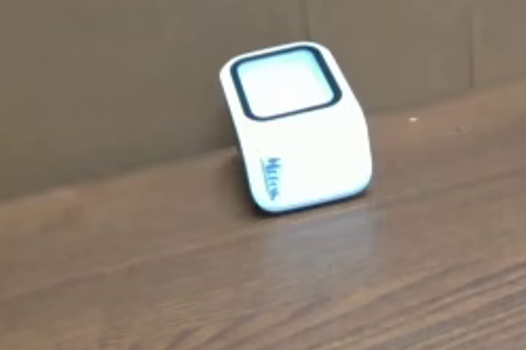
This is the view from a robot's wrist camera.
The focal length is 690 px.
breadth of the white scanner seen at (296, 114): 3 inches
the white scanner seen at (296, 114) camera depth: 19 inches
